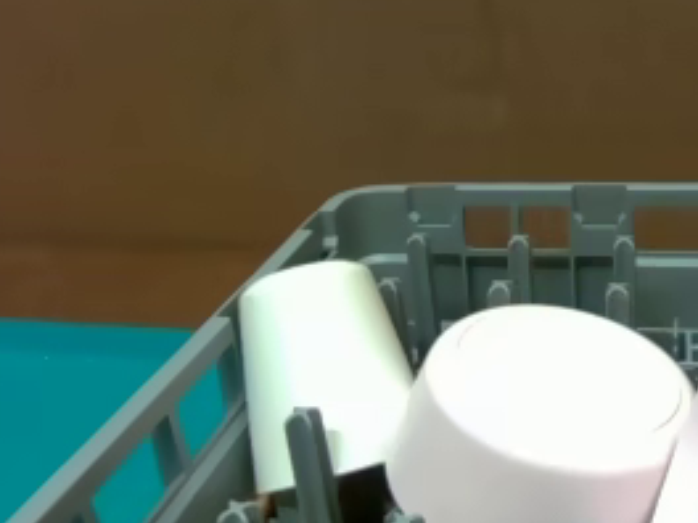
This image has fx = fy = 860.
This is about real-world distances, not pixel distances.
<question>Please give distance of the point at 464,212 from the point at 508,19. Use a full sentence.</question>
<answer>As the crow flies, the point at 464,212 to the point at 508,19 is 164 mm.</answer>
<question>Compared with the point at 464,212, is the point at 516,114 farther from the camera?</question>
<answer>Yes</answer>
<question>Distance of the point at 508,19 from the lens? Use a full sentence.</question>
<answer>The distance between the lens and the point at 508,19 is 562 mm.</answer>
